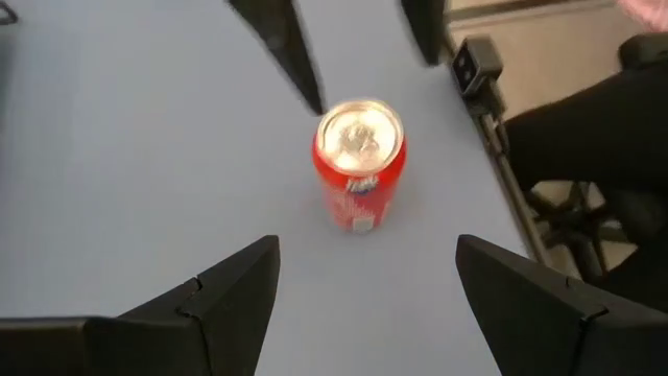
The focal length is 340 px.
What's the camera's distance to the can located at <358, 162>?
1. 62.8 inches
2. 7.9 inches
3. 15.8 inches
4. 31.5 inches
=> 2
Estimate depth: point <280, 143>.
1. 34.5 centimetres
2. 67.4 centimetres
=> 1
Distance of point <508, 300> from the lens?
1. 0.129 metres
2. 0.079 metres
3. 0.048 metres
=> 2
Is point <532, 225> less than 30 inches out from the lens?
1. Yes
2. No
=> 1
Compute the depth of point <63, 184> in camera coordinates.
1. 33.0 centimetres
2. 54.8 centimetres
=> 1
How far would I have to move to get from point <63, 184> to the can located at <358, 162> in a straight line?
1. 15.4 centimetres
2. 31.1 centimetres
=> 2
